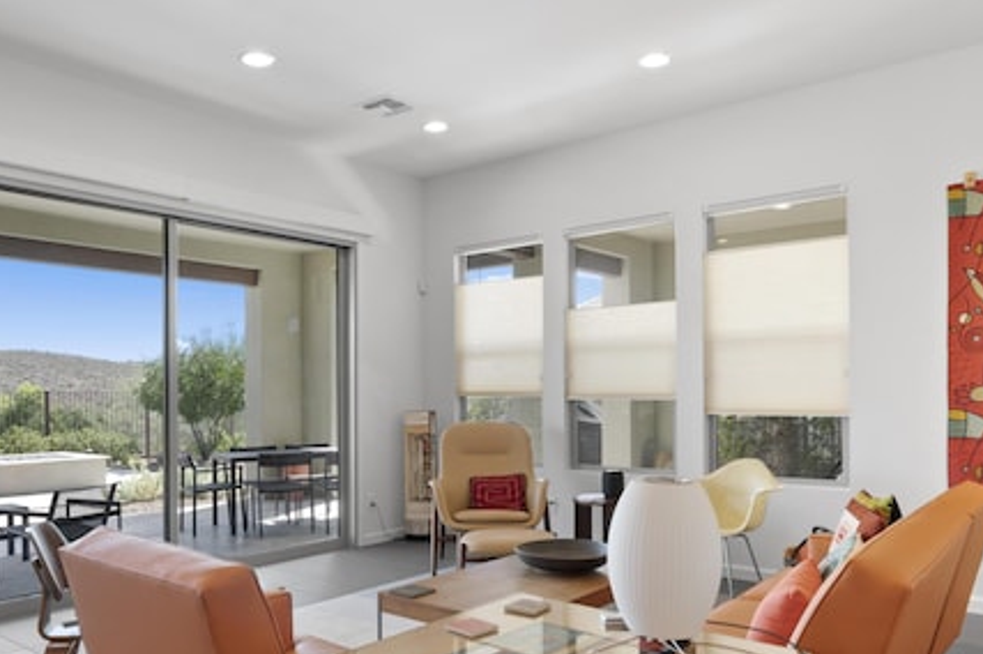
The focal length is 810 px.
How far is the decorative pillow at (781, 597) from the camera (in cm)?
223.8
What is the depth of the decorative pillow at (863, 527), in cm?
276.8
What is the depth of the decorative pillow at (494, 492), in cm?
529.7
